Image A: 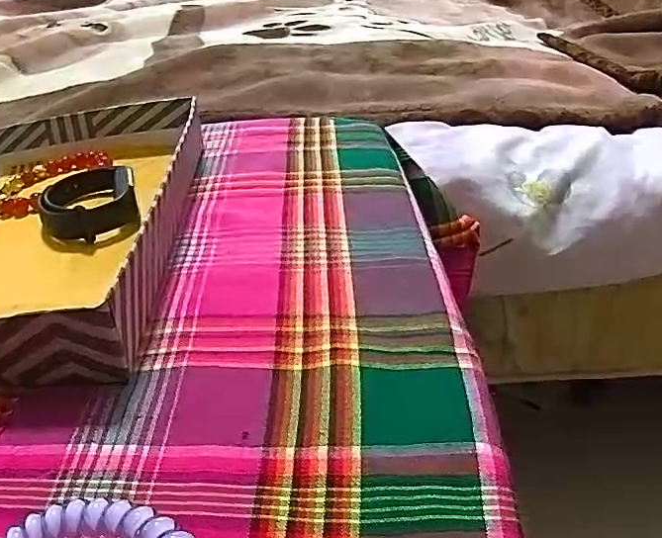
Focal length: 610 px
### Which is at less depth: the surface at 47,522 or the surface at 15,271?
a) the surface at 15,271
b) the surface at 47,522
b) the surface at 47,522

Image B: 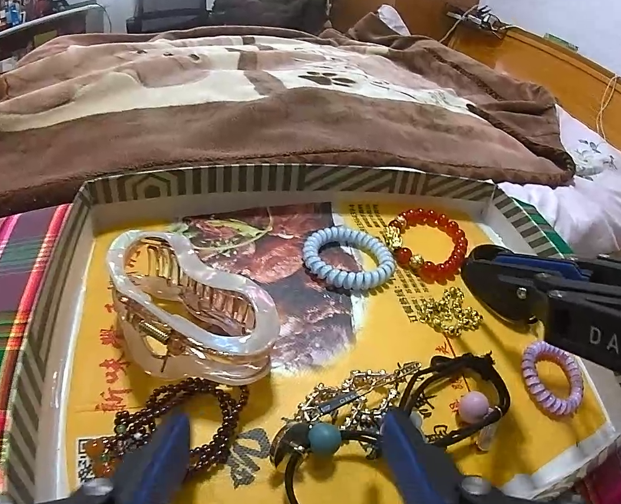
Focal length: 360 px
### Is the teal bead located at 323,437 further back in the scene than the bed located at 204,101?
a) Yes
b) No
b) No

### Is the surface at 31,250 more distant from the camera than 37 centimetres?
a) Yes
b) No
b) No

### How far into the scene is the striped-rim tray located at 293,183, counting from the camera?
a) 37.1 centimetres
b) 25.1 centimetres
b) 25.1 centimetres

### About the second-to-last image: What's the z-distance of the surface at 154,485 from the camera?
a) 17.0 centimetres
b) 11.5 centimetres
a) 17.0 centimetres

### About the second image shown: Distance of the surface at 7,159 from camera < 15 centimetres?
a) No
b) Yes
a) No

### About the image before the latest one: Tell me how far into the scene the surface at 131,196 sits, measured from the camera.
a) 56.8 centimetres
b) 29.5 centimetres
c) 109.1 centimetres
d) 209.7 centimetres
b) 29.5 centimetres

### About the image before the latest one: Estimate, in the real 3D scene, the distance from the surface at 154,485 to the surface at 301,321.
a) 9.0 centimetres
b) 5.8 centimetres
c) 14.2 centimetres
a) 9.0 centimetres

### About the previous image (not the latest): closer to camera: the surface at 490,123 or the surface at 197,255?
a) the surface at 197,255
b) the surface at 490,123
a) the surface at 197,255

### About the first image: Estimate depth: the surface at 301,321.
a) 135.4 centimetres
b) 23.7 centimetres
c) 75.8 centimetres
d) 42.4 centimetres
b) 23.7 centimetres

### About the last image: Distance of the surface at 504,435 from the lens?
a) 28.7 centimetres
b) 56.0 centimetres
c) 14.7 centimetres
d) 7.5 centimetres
c) 14.7 centimetres

